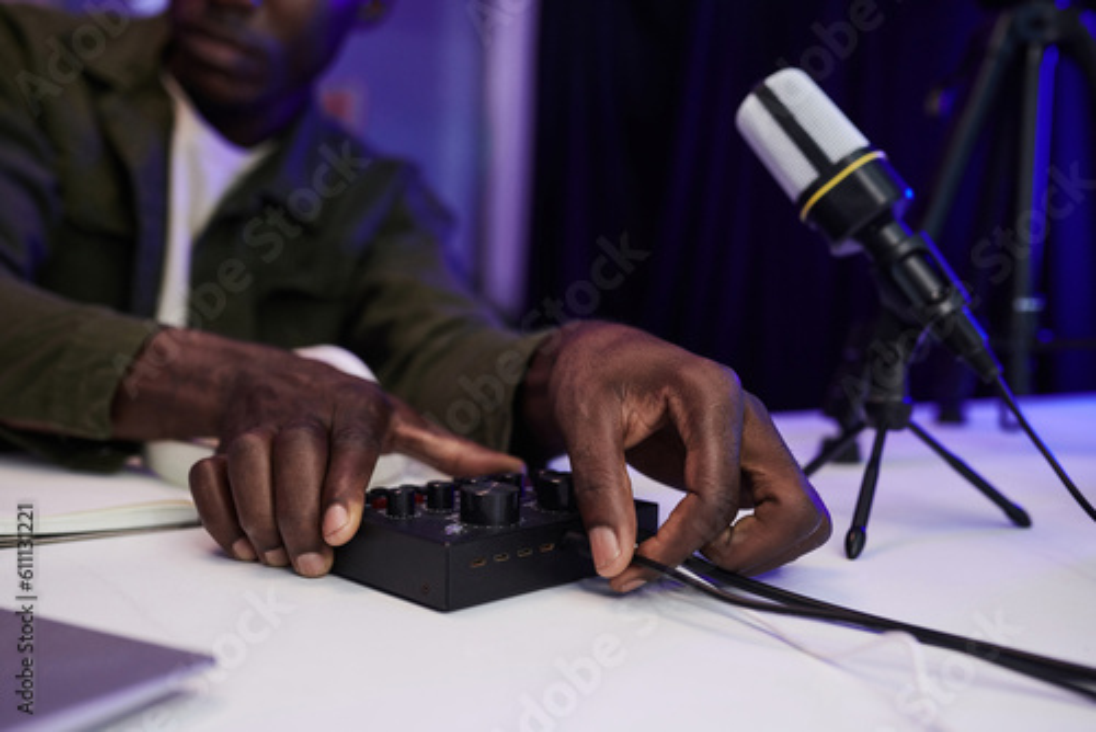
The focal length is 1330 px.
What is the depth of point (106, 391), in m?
0.670
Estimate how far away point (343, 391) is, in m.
0.595
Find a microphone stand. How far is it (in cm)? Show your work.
Position in the image: (893, 417)
Edges: (862, 551), (882, 310)
Apparent span = sqrt((882 - 862)^2 + (551 - 310)^2) = 242 px
Actual span ≈ 12.0 cm
Depth = focal length * actual span / apparent span = 1330 * 12.0 / 242 = 66.0 cm
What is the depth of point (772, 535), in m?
0.524
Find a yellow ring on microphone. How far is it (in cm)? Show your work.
Position in the image: (838, 180)
Edges: (801, 211), (877, 150)
Apparent span = sqrt((877 - 801)^2 + (211 - 150)^2) = 97 px
Actual span ≈ 4.6 cm
Depth = focal length * actual span / apparent span = 1330 * 4.6 / 97 = 63.1 cm
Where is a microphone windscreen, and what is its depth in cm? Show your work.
Position in the image: (796, 130)
Edges: (757, 86), (834, 172)
Apparent span = sqrt((834 - 757)^2 + (172 - 86)^2) = 115 px
Actual span ≈ 5.4 cm
Depth = focal length * actual span / apparent span = 1330 * 5.4 / 115 = 62.5 cm
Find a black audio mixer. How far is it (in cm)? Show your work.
Position in the image: (472, 540)
Edges: (336, 553), (656, 520)
Apparent span = sqrt((656 - 336)^2 + (553 - 520)^2) = 322 px
Actual span ≈ 12.5 cm
Depth = focal length * actual span / apparent span = 1330 * 12.5 / 322 = 51.6 cm
